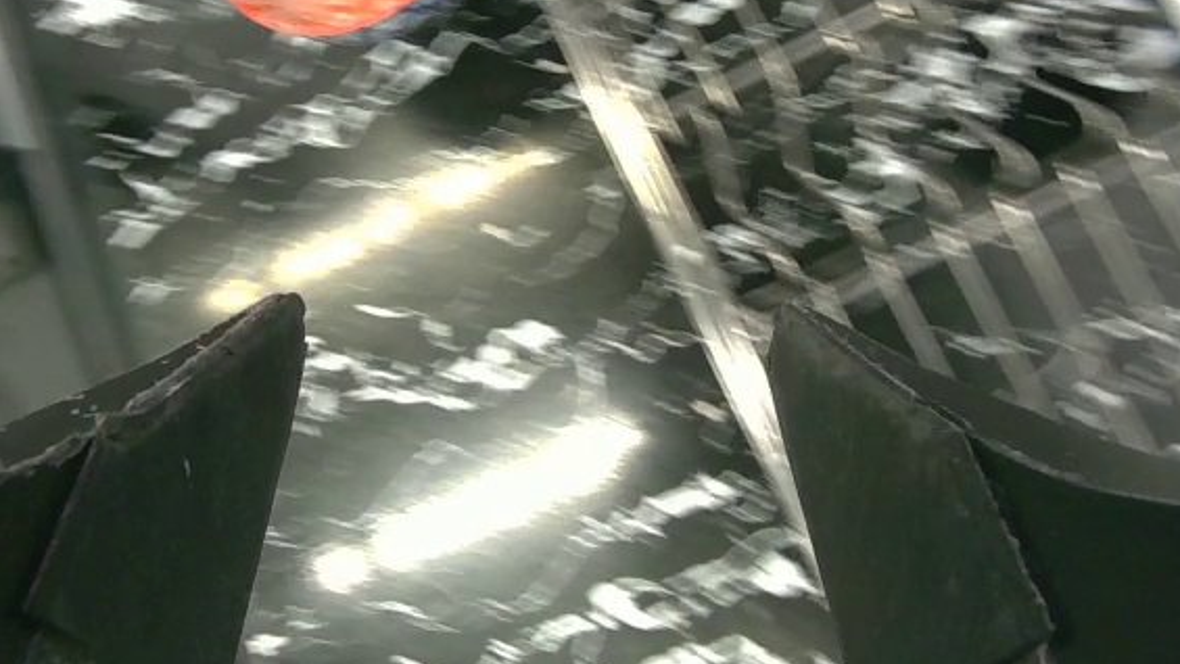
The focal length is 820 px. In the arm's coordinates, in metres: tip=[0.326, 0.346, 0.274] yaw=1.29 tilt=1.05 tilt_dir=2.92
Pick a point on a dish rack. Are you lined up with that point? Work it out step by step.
Dish rack: at (886, 74)
Going straight down, the gripper lands at: (596, 344)
Gap right in the picture ≈ 0.144 m
Gap up in the picture ≈ 0.128 m
Picture right, in the arm's axes = (cos(yaw), sin(yaw)) = (cos(1.29), sin(1.29)) = (0.277, 0.961)
Picture up, in the arm's axes = (-sin(yaw), cos(yaw)) = (-0.961, 0.277)
Move = gap right · picture right + gap up · picture up = 0.144 · (0.277, 0.961) + 0.128 · (-0.961, 0.277) = (-0.083, 0.174) m
New position = tip + move = (0.326, 0.346) + (-0.083, 0.174) = (0.243, 0.520) m
Distance to move = √((-0.083)² + 0.174²) = 0.193 m
Lined up (within 0.02 m)? 0.193 ≥ 0.02, so no
